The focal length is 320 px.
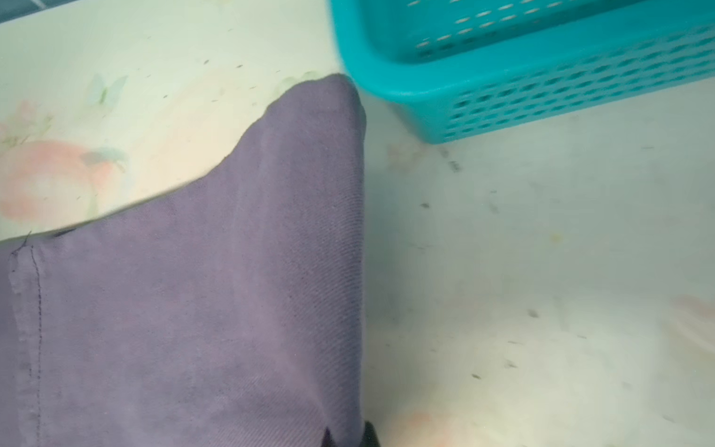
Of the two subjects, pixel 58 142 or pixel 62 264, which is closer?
pixel 62 264

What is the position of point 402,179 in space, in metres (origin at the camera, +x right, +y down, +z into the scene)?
(0.032, -0.027, 0.229)

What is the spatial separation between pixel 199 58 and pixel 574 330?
350 millimetres

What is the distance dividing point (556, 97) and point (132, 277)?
0.295 metres

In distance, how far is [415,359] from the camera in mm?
195

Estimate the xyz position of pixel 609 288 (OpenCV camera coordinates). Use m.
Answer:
(0.148, 0.036, 0.190)

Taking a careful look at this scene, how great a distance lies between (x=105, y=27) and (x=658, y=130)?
47.3 cm

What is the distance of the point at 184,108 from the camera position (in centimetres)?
28.2

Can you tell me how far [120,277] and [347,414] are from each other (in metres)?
0.220

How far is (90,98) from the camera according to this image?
305 millimetres

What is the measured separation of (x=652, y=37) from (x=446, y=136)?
0.107m

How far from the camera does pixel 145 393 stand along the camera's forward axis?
7.49 inches

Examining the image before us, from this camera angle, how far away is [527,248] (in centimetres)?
20.3

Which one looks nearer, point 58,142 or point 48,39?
point 58,142

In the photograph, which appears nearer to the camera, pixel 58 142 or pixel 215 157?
pixel 215 157

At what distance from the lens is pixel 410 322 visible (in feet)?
0.661

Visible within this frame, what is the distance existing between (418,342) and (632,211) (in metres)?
0.149

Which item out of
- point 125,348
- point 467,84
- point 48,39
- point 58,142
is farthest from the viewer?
point 48,39

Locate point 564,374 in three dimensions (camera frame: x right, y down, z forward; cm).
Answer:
(11.9, 8.2, 18.1)

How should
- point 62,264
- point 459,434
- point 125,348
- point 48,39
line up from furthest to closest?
point 48,39, point 62,264, point 125,348, point 459,434

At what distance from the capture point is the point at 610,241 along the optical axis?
197 mm

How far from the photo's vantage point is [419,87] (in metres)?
0.125

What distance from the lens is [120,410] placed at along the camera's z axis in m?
0.191
